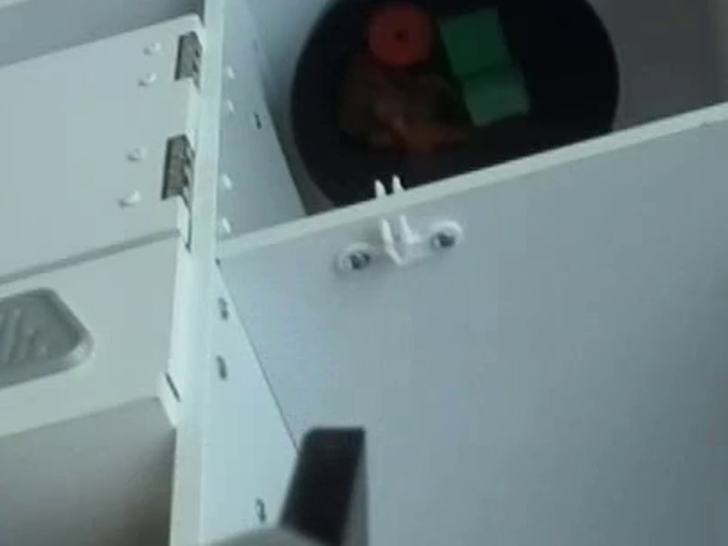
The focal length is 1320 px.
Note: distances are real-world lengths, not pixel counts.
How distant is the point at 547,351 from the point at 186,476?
172 mm

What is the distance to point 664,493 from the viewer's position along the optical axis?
0.537 meters

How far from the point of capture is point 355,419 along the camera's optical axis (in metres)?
0.503

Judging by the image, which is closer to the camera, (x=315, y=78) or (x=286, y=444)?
(x=286, y=444)

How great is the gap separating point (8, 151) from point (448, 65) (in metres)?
0.270

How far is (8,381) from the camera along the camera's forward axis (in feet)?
1.328

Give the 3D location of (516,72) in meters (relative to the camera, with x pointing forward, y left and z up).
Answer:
(0.725, -0.085, 0.111)

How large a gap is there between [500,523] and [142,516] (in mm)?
190

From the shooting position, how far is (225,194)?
512mm

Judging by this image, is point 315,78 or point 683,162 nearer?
point 683,162

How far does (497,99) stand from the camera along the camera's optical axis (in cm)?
73.1

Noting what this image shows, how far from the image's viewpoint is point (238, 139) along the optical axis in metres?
0.573

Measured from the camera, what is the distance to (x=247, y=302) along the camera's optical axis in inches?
18.43

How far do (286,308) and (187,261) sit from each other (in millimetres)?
40

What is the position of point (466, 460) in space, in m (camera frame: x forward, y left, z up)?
(0.520, -0.041, -0.075)

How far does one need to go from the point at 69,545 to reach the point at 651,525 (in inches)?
10.01

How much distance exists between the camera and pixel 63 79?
1.963 ft

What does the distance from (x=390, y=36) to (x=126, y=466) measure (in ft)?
1.262

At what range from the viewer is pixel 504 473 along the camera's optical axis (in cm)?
52.6

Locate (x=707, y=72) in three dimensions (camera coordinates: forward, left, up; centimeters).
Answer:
(74.6, -19.7, 11.5)
